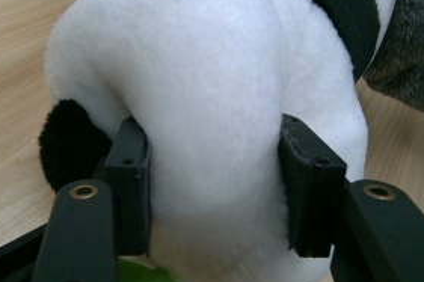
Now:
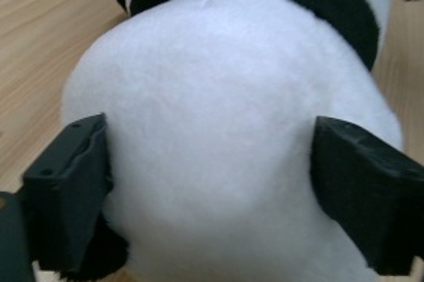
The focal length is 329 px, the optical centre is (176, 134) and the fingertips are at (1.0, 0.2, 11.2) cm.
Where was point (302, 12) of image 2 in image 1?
out of view
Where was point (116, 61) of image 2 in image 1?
[101, 0]
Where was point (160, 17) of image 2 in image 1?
out of view
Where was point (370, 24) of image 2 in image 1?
[371, 20]
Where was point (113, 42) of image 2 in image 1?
out of view
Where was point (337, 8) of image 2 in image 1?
out of view
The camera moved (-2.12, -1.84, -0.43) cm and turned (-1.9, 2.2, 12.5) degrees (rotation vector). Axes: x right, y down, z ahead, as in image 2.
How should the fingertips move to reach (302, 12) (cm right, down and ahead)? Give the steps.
In image 1: out of view, so can't triangulate
Estimated depth ~ 12.2 cm
Right of the camera = (x - centre x) * depth / focal length = (302 - 176) * 12.2 / 329 = 4.7 cm
Down from the camera = (y - centre y) * depth / focal length = (12 - 134) * 12.2 / 329 = -4.5 cm
Offset = (right, down, depth) - fingertips = (4.7, -4.5, 12.2) - (1.0, 0.2, 11.2) = (3.7, -4.7, 1.0) cm
Between the fingers? no
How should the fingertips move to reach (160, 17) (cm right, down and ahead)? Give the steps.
In image 1: out of view, so can't triangulate
Estimated depth ~ 12.0 cm
Right of the camera = (x - centre x) * depth / focal length = (160 - 176) * 12.0 / 329 = -0.6 cm
Down from the camera = (y - centre y) * depth / focal length = (17 - 134) * 12.0 / 329 = -4.3 cm
Offset = (right, down, depth) - fingertips = (-0.6, -4.3, 12.0) - (1.0, 0.2, 11.2) = (-1.6, -4.5, 0.8) cm
Between the fingers? no
